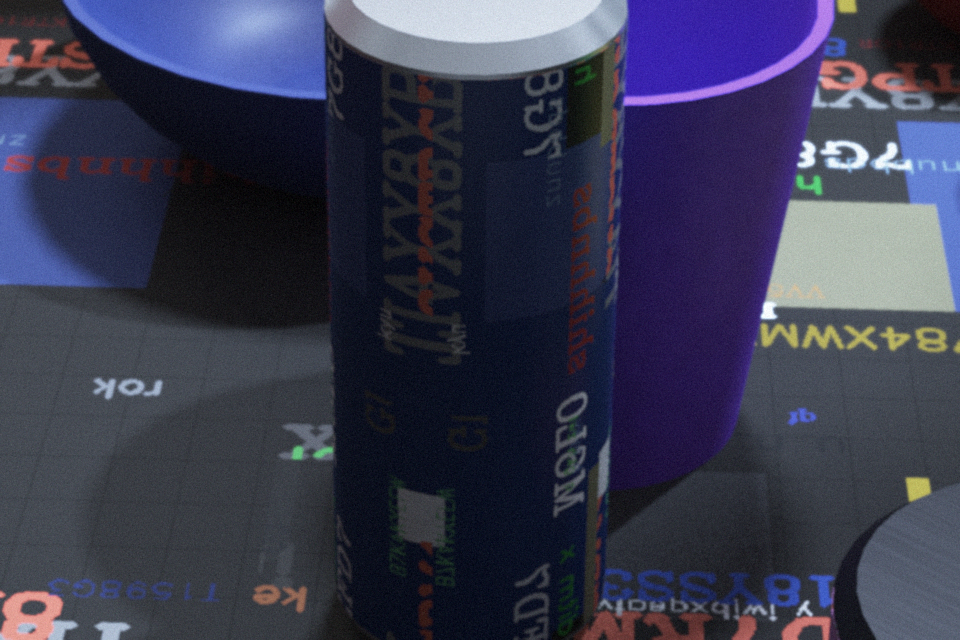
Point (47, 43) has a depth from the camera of 78.6 centimetres.
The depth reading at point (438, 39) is 49.4 centimetres.
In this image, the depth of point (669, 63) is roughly 63.5 centimetres.
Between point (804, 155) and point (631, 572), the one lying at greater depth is point (804, 155).
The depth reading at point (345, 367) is 54.0 centimetres.
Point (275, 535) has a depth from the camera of 60.0 centimetres.
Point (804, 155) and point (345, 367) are 23.0 centimetres apart.
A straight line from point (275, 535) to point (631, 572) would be 7.3 centimetres long.
